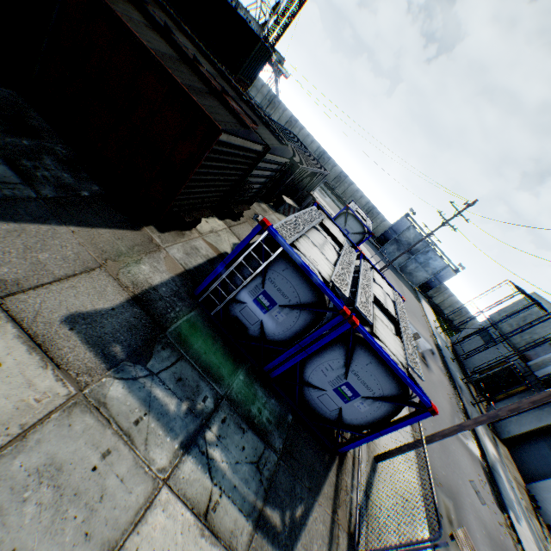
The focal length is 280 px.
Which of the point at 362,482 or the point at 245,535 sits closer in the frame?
the point at 245,535

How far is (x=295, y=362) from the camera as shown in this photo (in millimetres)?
7117

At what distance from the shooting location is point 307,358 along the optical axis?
718cm

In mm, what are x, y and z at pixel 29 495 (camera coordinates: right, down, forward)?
(-3042, 2723, 3410)

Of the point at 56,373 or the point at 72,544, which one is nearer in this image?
the point at 72,544

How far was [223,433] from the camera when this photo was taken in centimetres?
570

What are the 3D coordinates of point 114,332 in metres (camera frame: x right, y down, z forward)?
(-3.17, 1.12, 5.41)

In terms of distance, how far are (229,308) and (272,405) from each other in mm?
2749

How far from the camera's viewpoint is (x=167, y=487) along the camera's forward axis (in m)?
4.45

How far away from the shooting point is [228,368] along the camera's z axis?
6852mm

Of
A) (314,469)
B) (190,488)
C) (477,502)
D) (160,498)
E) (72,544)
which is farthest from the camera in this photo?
(477,502)

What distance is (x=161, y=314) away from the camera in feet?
21.2

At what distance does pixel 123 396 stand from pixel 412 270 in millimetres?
44225

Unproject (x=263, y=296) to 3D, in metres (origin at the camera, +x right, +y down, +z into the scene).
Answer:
(-0.29, 0.52, 6.82)

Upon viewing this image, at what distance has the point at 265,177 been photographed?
40.0ft

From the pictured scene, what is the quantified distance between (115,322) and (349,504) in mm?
7085

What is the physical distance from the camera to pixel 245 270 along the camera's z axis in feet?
22.5

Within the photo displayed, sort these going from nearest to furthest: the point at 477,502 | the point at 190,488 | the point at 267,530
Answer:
the point at 190,488 → the point at 267,530 → the point at 477,502

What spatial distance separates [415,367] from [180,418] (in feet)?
19.7

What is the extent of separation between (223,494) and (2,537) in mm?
3013

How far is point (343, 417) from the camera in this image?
23.8ft

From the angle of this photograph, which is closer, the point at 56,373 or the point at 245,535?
the point at 56,373

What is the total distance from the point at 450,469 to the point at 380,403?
9587mm
